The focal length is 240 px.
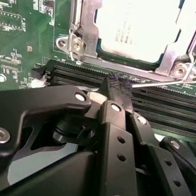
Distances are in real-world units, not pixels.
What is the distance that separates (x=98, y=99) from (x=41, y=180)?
6.9 cm

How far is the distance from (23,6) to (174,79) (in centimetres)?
11.3

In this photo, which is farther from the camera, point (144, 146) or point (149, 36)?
point (149, 36)

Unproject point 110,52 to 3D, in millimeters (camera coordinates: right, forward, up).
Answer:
(8, 158, 30)

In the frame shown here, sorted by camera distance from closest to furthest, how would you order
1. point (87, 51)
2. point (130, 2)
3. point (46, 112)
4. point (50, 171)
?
point (50, 171) < point (46, 112) < point (130, 2) < point (87, 51)

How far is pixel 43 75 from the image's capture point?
0.17 meters

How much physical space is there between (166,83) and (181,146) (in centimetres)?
6.0

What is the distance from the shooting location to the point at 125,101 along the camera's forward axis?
13.8cm

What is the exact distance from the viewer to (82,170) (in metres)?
0.08

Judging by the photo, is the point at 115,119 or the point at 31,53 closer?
the point at 115,119

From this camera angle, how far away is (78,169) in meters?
0.08

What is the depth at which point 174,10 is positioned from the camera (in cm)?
13.4

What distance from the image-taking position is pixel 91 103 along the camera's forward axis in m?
0.12

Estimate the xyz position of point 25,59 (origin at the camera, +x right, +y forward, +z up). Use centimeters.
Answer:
(-5.7, 18.7, 3.0)

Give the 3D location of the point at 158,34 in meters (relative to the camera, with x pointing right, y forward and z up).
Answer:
(0.036, 0.144, 0.038)

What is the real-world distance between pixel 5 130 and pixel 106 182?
0.04 m

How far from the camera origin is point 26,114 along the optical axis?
8.5 cm

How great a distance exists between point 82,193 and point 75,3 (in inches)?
4.50

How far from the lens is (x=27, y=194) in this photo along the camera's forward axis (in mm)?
61

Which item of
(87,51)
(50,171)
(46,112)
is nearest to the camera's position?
(50,171)

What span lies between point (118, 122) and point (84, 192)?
1.75 inches

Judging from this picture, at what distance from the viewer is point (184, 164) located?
0.351ft

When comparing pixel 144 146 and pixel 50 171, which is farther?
pixel 144 146
